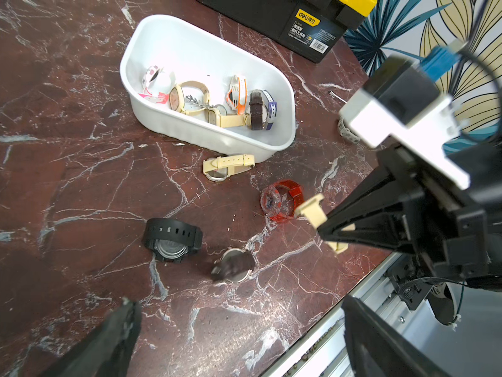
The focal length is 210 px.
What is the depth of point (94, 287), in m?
0.216
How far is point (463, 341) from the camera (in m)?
0.390
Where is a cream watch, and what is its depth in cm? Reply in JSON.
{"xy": [219, 168], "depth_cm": 29.4}
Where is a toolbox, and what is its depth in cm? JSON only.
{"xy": [305, 25], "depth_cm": 46.9}
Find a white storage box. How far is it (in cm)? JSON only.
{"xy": [169, 43], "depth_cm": 32.7}
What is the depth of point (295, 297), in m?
0.299
